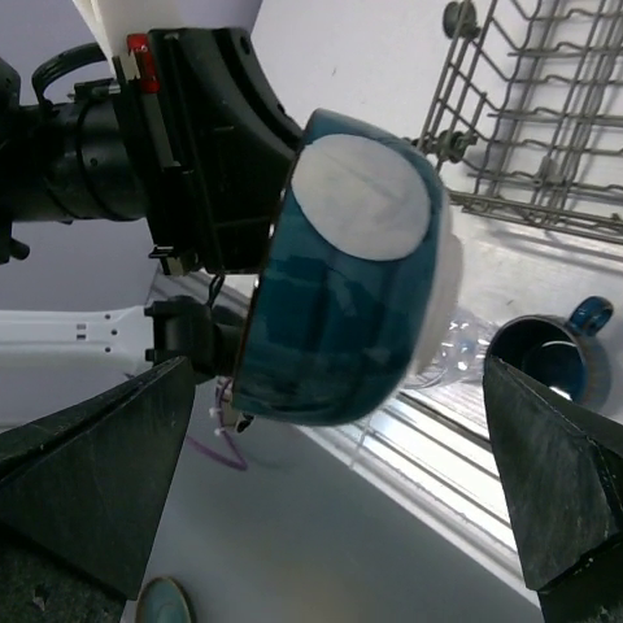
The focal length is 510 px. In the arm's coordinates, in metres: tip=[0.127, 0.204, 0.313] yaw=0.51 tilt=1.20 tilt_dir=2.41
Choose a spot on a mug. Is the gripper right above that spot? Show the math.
Mug: at (553, 349)
Where the gripper would land: (335, 371)
Error right in the image ≈ -0.039 m, after correcting for the viewing angle (in raw pixels, the point is right of the landing spot)
Error up in the image ≈ 0.038 m
Image right, in the arm's axes = (cos(yaw), sin(yaw)) = (cos(0.51), sin(0.51)) = (0.873, 0.488)
Image up, in the arm's axes = (-sin(yaw), cos(yaw)) = (-0.488, 0.873)
Move = error right × image right + error up × image up = -0.039 × (0.873, 0.488) + 0.038 × (-0.488, 0.873) = (-0.053, 0.014) m
New position = tip + move = (0.127, 0.204) + (-0.053, 0.014) = (0.074, 0.218) m
Length of the move = √((-0.053)² + 0.014²) = 0.055 m
Lined up (within 0.02 m)? 0.055 ≥ 0.02, so no
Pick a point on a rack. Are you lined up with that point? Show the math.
Rack: at (596, 120)
Where the gripper would land: (335, 371)
Error right in the image ≈ 0.007 m
Error up in the image ≈ 0.222 m
Image right, in the arm's axes = (cos(yaw), sin(yaw)) = (cos(0.51), sin(0.51)) = (0.873, 0.488)
Image up, in the arm's axes = (-sin(yaw), cos(yaw)) = (-0.488, 0.873)
Move = error right × image right + error up × image up = 0.007 × (0.873, 0.488) + 0.222 × (-0.488, 0.873) = (-0.102, 0.197) m
New position = tip + move = (0.127, 0.204) + (-0.102, 0.197) = (0.025, 0.401) m
Length of the move = √((-0.102)² + 0.197²) = 0.222 m
Lined up (within 0.02 m)? 0.222 ≥ 0.02, so no
